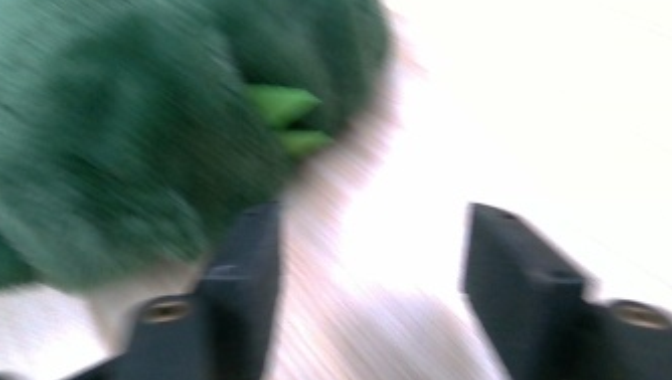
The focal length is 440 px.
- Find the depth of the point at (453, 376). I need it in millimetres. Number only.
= 115
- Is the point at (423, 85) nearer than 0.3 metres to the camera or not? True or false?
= true
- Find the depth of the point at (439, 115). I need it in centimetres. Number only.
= 16.0
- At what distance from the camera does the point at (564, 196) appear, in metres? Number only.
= 0.138
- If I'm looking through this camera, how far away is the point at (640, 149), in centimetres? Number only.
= 14.4
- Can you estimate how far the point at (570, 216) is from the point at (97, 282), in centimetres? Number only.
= 14.3
